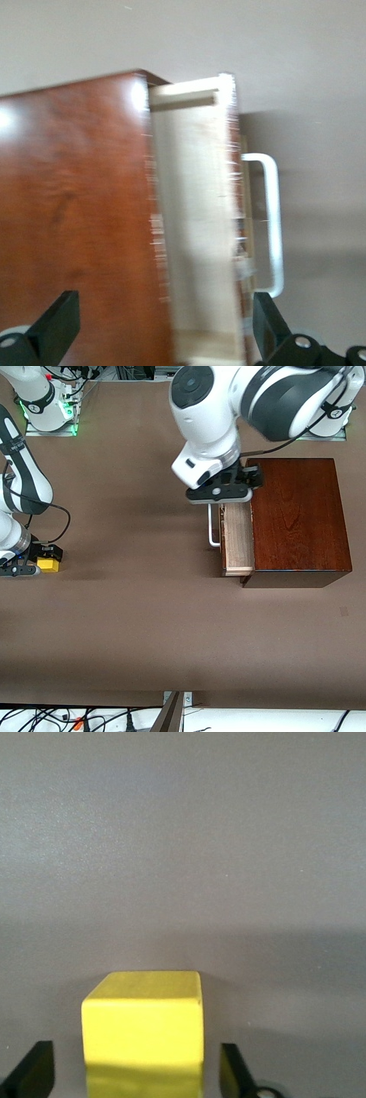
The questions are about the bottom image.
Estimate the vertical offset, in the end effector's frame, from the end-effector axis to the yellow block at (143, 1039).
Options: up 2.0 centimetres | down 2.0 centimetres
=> up 2.0 centimetres
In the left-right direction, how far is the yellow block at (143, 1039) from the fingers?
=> right 0.3 centimetres
